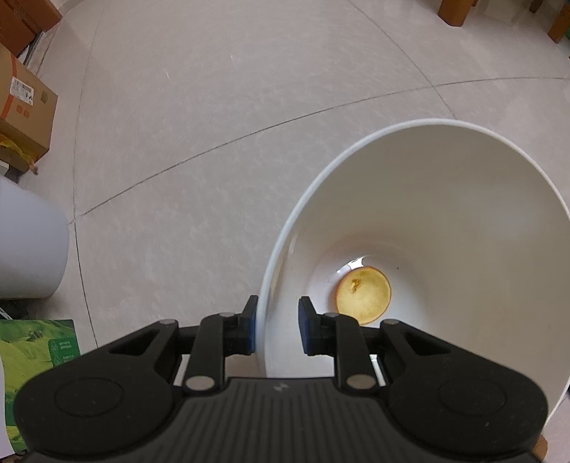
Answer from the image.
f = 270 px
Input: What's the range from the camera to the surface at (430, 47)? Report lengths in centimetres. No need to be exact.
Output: Somewhere near 49 centimetres.
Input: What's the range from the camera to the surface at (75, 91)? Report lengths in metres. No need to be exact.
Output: Depth: 0.55 metres.
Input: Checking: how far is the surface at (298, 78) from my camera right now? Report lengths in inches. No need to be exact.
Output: It's roughly 19 inches from the lens.
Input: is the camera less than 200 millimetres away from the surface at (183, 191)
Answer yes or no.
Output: no
